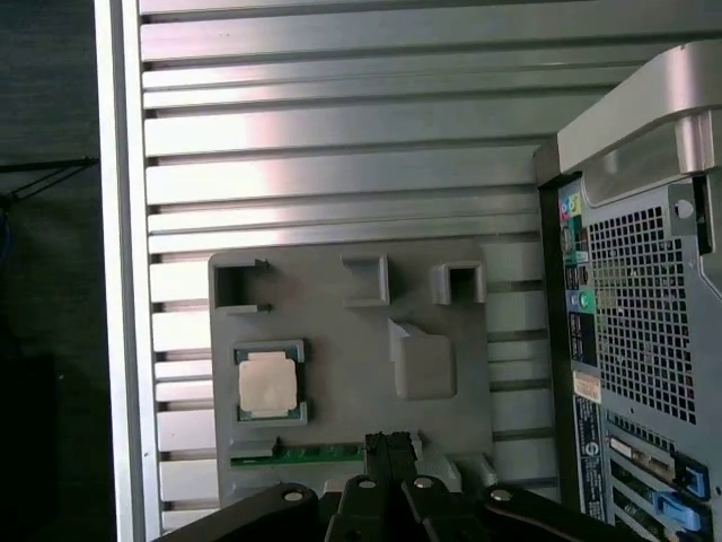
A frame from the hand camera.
Going straight from the green memory stick near x=306, y=453 to the grey fixture near x=337, y=339 covers 8.9 cm.
The scene depth at the grey fixture near x=337, y=339 is 35.3 cm.
The distance between the lens and the surface at x=260, y=428 is 35.0 cm.
